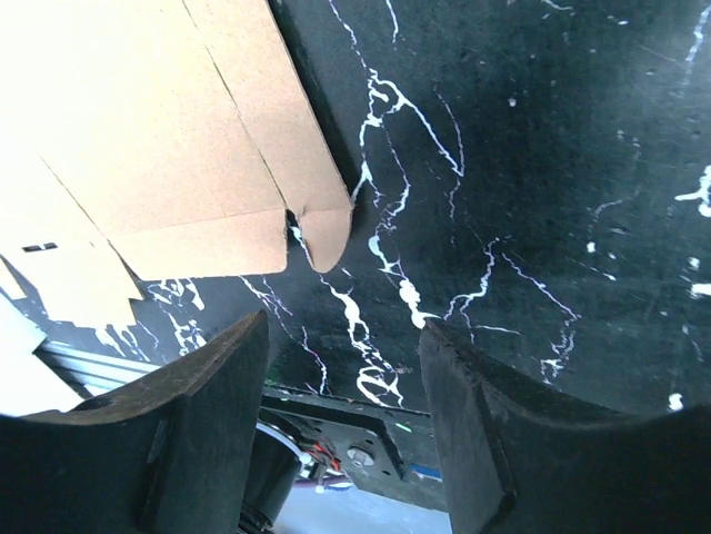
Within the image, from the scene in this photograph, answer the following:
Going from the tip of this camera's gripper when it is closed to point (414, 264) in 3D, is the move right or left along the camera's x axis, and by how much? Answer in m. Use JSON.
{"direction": "right", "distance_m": 0.028}

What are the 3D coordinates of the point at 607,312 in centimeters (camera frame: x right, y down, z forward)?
(8.9, 1.4, 14.8)

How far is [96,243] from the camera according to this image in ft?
0.84

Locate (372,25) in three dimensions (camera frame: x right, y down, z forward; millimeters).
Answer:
(7, -67, 118)

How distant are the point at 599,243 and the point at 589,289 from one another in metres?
0.02

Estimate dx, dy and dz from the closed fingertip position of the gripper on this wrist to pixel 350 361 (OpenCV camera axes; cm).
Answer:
(0.3, 3.0, 8.5)

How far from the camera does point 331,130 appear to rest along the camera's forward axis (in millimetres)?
145

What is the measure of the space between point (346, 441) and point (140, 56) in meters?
0.26

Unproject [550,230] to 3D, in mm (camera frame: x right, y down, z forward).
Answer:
(64, -12, 137)

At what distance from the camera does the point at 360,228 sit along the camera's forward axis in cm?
16.9

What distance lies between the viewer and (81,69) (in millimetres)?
168

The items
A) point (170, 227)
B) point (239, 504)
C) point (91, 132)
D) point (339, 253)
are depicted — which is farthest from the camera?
point (170, 227)

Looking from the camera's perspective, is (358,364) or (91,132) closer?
(91,132)

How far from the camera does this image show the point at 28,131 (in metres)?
0.21

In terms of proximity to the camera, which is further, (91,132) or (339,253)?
(91,132)

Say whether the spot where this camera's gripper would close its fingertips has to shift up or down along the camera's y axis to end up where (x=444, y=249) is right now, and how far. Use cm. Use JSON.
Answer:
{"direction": "up", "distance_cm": 2.6}

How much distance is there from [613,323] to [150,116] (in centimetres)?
18.9

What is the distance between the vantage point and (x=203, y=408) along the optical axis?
0.271 feet

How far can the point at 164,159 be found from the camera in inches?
7.21

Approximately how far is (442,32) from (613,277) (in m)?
0.09

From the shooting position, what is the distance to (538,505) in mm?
61

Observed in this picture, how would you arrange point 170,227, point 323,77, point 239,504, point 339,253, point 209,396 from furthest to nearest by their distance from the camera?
point 170,227 > point 339,253 > point 323,77 > point 239,504 > point 209,396

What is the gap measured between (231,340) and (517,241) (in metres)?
0.10

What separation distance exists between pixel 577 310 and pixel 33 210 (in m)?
0.30

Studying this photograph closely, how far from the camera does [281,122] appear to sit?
0.484 ft

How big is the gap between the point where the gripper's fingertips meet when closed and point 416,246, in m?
0.04
